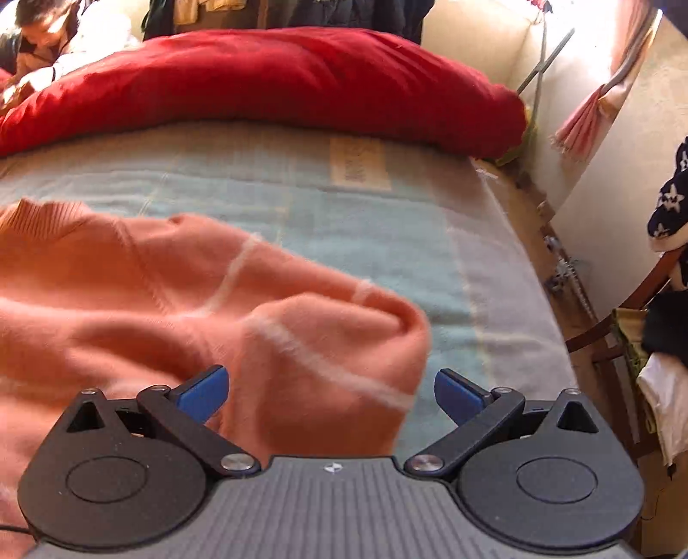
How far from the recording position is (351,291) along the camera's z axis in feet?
0.81

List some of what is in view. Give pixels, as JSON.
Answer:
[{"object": "person", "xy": [43, 30]}]

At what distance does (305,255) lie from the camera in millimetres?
282

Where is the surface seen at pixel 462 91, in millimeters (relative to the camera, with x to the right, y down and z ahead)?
(204, -316, 397)

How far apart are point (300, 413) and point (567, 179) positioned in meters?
1.68

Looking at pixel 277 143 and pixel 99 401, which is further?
pixel 277 143

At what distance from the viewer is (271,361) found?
0.501ft

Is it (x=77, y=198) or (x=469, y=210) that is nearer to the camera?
(x=77, y=198)

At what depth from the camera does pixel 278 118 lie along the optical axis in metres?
0.42

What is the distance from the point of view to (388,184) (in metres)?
0.38

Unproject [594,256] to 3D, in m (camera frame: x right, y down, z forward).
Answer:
(1.077, -0.158, 0.978)

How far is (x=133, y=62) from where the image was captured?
34.5cm

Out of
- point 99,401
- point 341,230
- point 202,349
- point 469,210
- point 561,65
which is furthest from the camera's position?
point 561,65

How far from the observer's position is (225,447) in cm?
6.2

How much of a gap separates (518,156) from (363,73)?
165.1 cm

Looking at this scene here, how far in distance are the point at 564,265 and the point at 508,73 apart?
5.031ft

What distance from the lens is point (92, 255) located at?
21.1 cm

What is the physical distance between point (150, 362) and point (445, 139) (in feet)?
1.64
